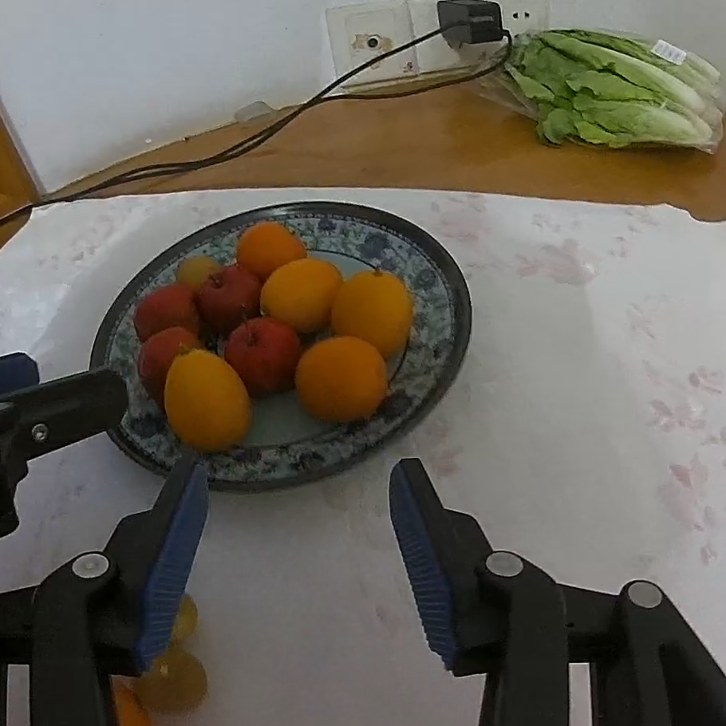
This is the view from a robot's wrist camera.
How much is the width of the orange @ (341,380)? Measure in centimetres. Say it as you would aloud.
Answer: Three centimetres
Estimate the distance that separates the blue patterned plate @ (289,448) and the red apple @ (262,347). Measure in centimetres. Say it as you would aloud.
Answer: Four centimetres
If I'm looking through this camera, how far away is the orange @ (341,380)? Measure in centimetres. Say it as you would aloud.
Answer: Seventeen centimetres
